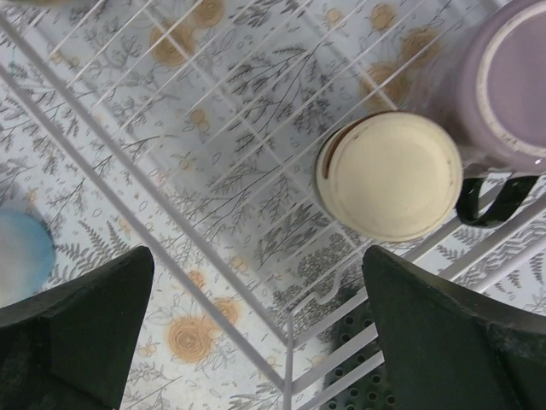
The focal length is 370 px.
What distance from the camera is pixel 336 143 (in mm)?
196

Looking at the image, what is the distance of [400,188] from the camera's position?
0.18 m

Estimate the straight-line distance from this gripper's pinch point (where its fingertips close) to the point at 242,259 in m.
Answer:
0.18

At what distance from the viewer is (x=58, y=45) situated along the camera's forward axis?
1.031ft

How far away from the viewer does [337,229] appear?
31.8cm

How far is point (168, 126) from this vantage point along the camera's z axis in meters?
0.32

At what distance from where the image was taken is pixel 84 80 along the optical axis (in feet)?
1.05

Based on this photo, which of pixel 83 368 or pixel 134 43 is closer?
pixel 83 368

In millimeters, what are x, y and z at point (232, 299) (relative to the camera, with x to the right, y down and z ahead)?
(-37, 85, 332)

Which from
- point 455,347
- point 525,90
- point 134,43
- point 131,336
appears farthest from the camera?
point 134,43

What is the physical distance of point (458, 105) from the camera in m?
0.18

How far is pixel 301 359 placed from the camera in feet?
1.09

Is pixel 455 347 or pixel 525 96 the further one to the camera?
pixel 525 96

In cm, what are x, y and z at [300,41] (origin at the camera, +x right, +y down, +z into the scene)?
(2.2, -13.4, 30.4)

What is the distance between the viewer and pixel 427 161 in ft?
0.59

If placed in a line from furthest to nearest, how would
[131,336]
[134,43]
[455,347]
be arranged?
[134,43] > [131,336] > [455,347]

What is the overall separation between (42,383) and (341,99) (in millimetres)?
284

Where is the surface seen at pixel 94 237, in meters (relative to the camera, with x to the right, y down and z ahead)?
(-0.166, 0.030, 0.334)

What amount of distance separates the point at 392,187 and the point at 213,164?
0.18m

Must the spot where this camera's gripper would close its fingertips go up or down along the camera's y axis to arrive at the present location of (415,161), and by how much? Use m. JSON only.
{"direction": "up", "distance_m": 0.041}

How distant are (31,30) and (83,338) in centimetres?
34.1

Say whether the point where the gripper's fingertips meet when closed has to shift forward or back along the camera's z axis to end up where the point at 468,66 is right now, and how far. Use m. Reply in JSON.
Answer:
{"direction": "forward", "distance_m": 0.026}

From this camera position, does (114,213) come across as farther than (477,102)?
Yes

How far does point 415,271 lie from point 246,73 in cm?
24.6

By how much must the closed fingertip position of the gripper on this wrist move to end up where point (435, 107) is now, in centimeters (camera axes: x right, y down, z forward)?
(9.7, -7.5, 6.0)

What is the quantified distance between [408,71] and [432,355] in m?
0.27

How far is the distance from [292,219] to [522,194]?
17.0 cm
